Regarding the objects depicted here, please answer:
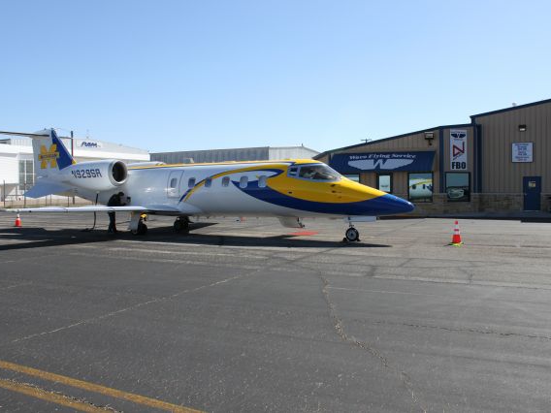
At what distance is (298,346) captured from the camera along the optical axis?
526cm

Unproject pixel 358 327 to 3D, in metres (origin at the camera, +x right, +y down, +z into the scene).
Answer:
(1.05, 1.53, 5.94)

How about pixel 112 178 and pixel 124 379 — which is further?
pixel 112 178

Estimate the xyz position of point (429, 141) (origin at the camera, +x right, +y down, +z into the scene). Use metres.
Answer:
(10.55, -4.49, 32.03)

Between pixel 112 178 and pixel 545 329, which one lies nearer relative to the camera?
pixel 545 329

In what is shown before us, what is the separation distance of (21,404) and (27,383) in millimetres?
428

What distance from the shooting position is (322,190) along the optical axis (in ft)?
47.7

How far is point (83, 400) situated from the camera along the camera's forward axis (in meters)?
4.02

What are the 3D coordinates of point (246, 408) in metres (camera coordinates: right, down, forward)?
(-0.23, 1.65, 3.84)

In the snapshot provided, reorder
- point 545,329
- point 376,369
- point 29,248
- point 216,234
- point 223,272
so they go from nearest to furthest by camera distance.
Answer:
1. point 376,369
2. point 545,329
3. point 223,272
4. point 29,248
5. point 216,234

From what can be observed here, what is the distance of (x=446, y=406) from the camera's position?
3796 mm

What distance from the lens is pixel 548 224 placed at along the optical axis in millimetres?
21981

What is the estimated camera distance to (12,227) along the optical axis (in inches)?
914

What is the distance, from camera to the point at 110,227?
18668 millimetres

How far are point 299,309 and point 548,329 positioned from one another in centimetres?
321

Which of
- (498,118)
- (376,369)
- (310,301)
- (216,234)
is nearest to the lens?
(376,369)

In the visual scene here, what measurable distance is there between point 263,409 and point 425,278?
5.90m

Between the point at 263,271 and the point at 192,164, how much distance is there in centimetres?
1007

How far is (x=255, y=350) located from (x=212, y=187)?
1232 cm

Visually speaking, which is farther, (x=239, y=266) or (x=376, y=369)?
(x=239, y=266)

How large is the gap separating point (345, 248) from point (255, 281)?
16.6 feet

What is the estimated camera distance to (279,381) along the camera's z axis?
14.3 ft

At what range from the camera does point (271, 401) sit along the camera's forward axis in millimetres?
3951
